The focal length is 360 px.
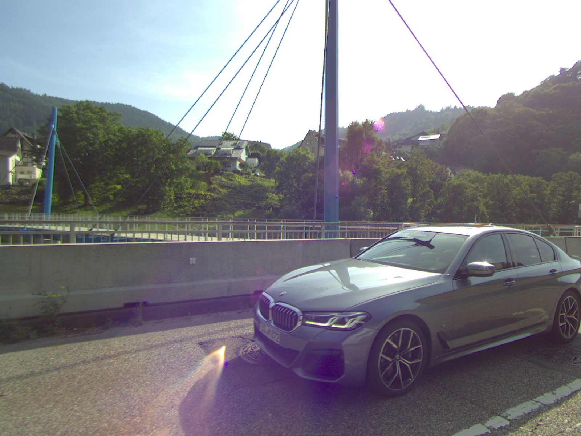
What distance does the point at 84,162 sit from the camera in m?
60.5

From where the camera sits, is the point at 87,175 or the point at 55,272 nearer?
the point at 55,272

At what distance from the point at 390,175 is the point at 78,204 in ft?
186

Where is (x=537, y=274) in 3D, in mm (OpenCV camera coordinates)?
(3018, 655, 4140)

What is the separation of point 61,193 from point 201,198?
74.4ft

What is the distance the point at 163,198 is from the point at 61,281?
194ft

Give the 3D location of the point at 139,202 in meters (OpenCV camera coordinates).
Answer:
(-27.53, -2.76, 68.16)

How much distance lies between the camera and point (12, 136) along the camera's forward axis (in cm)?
7840

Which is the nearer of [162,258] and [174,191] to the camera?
[162,258]

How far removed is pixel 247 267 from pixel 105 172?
6232 centimetres

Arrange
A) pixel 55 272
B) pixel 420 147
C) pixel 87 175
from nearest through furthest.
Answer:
pixel 55 272
pixel 87 175
pixel 420 147

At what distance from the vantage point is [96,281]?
17.3 feet

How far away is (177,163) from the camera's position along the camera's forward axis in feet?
205

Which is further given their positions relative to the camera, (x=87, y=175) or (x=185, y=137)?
(x=185, y=137)

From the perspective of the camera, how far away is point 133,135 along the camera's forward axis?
207 feet

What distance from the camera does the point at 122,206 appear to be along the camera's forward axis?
6654 cm

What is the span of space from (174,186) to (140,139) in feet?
46.0

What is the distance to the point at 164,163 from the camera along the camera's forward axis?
205 ft

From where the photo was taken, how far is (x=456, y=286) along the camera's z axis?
3.34 m

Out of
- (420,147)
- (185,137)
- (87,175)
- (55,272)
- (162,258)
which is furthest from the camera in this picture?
(420,147)

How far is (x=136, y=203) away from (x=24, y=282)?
2655 inches

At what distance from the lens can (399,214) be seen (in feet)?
242

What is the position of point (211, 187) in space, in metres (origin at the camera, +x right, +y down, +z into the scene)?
(-15.95, -5.96, 74.73)
